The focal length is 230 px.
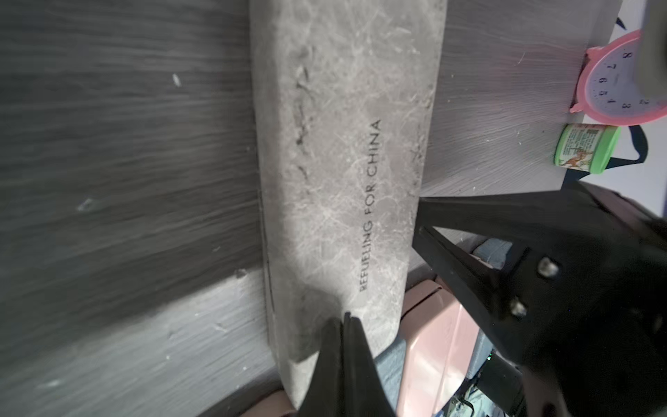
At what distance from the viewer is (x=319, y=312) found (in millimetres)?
89

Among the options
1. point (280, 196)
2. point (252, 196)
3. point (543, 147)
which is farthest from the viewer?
point (543, 147)

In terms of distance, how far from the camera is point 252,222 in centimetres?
9.6

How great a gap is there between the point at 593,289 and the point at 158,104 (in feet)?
0.464

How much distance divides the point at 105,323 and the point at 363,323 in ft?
0.307

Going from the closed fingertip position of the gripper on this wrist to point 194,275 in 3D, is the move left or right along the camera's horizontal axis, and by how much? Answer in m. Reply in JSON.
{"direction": "left", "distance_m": 0.055}

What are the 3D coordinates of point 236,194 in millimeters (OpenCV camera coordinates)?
(-39, -3, 90)

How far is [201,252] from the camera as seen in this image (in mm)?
88

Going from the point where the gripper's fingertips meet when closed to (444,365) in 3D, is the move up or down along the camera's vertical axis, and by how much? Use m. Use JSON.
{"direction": "down", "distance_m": 0.090}

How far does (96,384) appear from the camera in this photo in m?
0.079

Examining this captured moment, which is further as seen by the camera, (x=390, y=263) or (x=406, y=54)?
(x=390, y=263)

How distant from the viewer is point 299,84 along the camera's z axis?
6.3 cm

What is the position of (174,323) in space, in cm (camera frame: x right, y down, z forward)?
(-6.2, 4.3, 8.9)

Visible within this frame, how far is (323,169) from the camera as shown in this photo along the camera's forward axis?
73 millimetres

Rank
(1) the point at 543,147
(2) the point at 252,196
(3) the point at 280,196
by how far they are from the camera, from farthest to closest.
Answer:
1. (1) the point at 543,147
2. (2) the point at 252,196
3. (3) the point at 280,196

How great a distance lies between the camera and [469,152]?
19.3cm

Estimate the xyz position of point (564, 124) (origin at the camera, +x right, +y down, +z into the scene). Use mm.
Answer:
(342, -110, 351)

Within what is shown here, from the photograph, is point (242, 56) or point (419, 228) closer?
point (242, 56)

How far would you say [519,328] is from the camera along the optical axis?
8.8 centimetres

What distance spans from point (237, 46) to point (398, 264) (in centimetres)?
10.0

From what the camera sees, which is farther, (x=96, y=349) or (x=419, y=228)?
(x=419, y=228)

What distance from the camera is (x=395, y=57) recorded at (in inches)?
2.94

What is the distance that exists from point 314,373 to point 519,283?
8.5 cm

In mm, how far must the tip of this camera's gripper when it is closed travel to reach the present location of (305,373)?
20

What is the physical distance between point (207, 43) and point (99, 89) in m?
0.031

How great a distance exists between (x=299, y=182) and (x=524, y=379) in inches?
4.44

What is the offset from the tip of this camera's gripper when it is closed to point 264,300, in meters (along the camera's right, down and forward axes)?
(-0.035, -0.007, 0.016)
